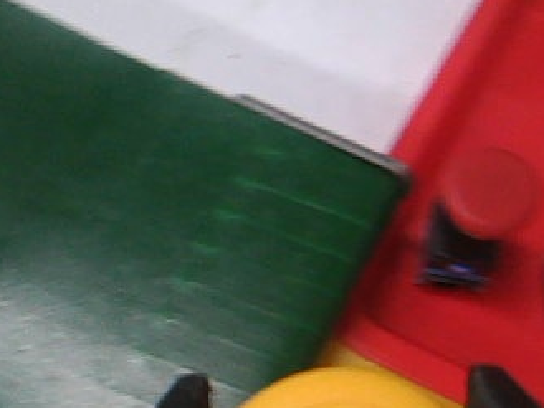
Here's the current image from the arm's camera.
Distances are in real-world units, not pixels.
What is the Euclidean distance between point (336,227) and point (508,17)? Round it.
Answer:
Approx. 7 in.
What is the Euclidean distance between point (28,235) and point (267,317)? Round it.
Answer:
Approx. 4 in.
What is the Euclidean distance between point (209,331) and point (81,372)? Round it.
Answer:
Approx. 2 in.
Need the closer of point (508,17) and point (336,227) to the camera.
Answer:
Point (336,227).
